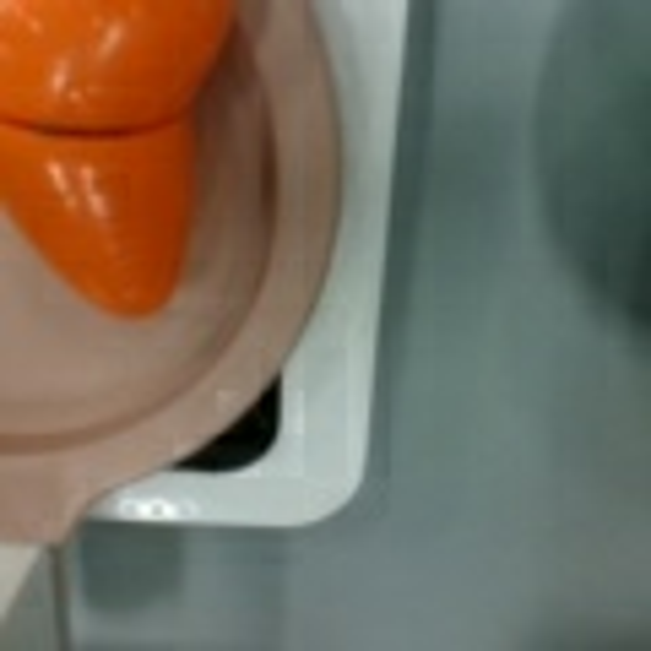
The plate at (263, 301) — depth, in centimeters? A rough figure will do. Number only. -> 15
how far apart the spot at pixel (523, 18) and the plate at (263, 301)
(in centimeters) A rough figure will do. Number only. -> 9
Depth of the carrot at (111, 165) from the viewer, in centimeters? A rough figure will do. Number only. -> 12
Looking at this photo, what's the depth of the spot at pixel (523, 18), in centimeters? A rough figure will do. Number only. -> 18
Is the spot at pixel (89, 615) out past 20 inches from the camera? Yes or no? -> No.
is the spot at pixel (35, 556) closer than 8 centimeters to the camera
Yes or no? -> No.
